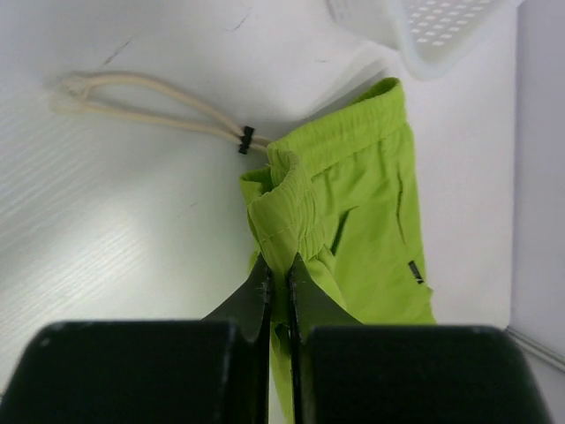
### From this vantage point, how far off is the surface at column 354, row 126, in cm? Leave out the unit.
34.0

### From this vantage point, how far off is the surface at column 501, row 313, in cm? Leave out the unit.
86.4

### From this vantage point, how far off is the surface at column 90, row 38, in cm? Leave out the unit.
22.0

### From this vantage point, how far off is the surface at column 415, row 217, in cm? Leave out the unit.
45.4

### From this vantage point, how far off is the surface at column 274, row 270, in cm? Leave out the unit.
11.6

